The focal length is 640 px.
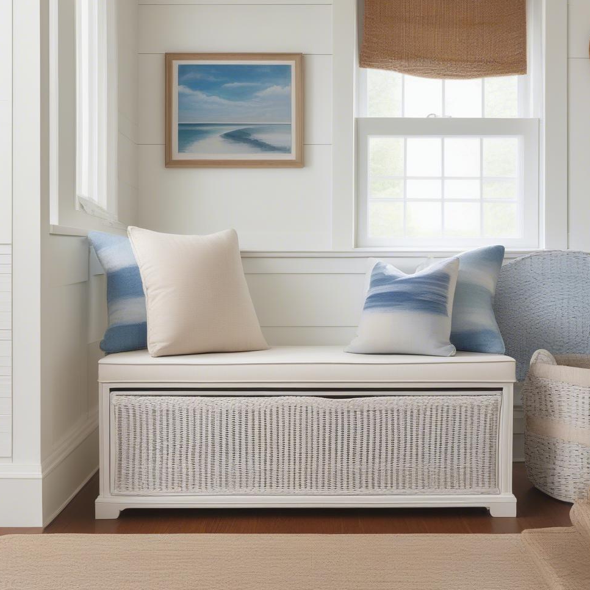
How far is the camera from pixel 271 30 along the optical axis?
9.74ft

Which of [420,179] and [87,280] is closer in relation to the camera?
[87,280]

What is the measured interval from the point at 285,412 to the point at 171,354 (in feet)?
1.47

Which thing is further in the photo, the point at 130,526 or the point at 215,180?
the point at 215,180

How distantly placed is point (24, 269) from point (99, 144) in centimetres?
84

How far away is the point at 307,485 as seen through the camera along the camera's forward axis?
84.2 inches

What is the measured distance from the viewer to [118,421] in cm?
211

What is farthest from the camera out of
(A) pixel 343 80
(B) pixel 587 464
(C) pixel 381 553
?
(A) pixel 343 80

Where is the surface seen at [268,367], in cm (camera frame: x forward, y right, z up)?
(214, -9, -24)

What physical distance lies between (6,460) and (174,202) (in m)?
1.44

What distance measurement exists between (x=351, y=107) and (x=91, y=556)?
2.14 meters

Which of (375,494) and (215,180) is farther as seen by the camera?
(215,180)

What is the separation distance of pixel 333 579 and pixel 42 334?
1.14 metres

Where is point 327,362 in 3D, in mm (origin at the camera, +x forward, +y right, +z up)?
(2155, 110, -227)

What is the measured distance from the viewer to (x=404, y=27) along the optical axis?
297 centimetres

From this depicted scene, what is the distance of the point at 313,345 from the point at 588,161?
153 centimetres

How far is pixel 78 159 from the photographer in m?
2.47

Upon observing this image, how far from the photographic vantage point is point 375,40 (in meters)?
2.97

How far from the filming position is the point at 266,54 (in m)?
2.95

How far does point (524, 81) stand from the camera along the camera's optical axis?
3.04 metres

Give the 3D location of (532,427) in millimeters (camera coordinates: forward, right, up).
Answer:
(2321, 867, -483)

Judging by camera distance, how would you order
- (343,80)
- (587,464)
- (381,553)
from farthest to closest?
(343,80)
(587,464)
(381,553)

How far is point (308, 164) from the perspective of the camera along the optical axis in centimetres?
300
